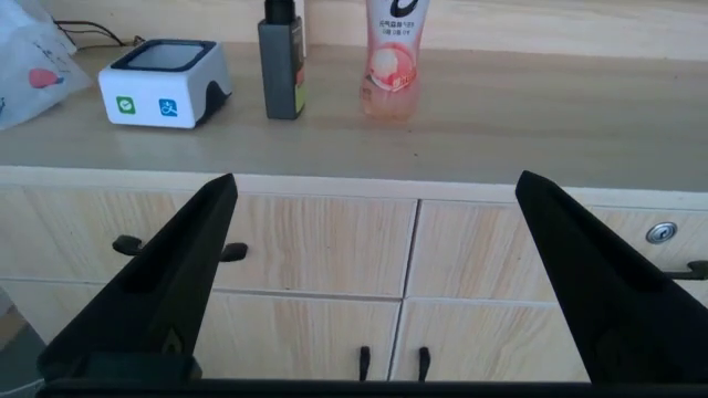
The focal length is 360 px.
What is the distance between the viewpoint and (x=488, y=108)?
471mm

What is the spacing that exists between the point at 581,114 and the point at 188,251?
1.731 feet

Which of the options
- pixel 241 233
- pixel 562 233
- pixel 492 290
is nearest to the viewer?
pixel 562 233

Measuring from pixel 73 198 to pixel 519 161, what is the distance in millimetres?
424

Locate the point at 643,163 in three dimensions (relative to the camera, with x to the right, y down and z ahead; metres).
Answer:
(0.294, -0.036, 0.367)

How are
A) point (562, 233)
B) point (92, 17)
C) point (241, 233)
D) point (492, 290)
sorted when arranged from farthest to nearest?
point (92, 17) > point (492, 290) > point (241, 233) > point (562, 233)

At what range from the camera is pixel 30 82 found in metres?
0.397

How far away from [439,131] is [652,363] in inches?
14.09

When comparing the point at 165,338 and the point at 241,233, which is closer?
the point at 165,338

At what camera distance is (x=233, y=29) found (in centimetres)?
71.9

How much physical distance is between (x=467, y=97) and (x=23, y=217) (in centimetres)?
52.5

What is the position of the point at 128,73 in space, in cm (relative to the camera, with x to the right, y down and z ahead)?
(-22.2, -12.4, 35.9)

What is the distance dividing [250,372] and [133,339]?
522 mm

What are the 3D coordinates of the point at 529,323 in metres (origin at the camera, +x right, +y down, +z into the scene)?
(0.225, 0.160, 0.463)

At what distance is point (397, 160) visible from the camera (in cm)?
34.6

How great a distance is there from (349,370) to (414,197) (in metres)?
0.320

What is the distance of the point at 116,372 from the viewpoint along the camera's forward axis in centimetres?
5.8

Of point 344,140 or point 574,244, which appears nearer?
point 574,244

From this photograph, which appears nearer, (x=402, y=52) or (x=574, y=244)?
(x=574, y=244)

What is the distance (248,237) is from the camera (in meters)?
0.357

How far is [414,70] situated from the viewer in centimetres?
39.0

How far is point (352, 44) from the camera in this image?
726 mm

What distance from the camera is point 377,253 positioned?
373 millimetres
